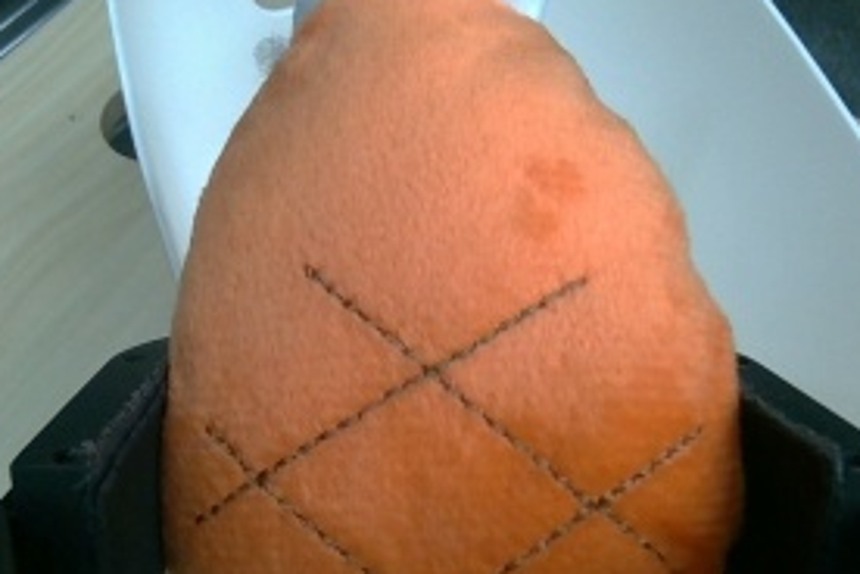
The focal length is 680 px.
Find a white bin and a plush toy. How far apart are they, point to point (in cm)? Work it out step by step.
White bin: pixel (842, 257), depth ≈ 20.4 cm
Plush toy: pixel (437, 385), depth ≈ 6.9 cm
Difference across the image ≈ 14.1 cm
Depth difference = 20.4 − 6.9 = 13.5 cm
Total distance = √(difference across the image² + depth difference²) = √(14.1² + 13.5²) = 19.5 cm
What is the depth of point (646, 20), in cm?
22.9
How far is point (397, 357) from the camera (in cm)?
7.0
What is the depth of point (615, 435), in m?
0.07
